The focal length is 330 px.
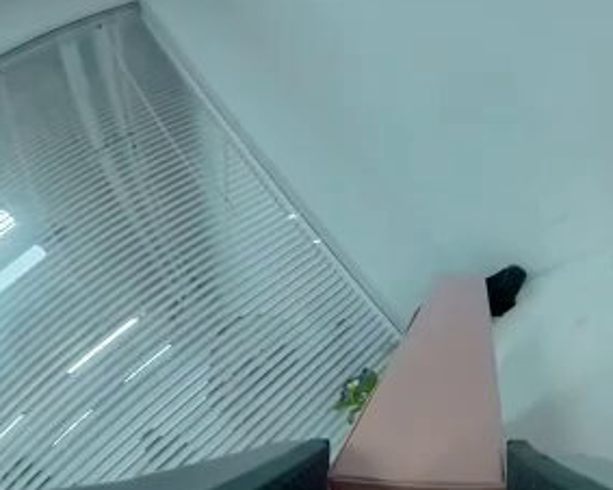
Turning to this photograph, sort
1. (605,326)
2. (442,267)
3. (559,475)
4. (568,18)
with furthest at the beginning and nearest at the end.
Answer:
(442,267) > (568,18) > (605,326) > (559,475)

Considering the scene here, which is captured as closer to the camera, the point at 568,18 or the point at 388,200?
the point at 568,18

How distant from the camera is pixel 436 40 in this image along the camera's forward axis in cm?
63.4

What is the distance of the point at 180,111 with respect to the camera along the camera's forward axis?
1.017 metres

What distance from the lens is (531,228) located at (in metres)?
0.641

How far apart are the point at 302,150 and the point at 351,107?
0.194m

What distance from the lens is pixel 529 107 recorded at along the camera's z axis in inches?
20.90

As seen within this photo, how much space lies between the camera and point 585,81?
417mm

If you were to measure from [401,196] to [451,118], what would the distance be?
0.302 meters

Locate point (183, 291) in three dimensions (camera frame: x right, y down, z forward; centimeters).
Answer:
(-29.6, 10.5, 80.1)

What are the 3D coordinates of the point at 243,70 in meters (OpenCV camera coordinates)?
(-0.230, -0.575, 1.086)

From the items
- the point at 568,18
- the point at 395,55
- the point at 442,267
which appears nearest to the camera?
the point at 568,18

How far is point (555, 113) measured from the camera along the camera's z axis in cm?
49.2

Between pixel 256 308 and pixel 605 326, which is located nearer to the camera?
pixel 605 326

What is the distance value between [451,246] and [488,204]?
193 mm

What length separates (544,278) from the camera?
2.105 feet

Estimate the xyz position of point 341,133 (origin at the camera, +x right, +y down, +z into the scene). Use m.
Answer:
(0.099, -0.357, 1.041)

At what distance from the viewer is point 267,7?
1.043 metres

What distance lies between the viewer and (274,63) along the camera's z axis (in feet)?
3.713

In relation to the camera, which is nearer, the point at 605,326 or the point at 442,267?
the point at 605,326

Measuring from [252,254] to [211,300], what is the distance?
6.09 inches

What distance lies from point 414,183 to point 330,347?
0.507 m

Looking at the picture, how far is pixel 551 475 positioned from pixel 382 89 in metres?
0.917
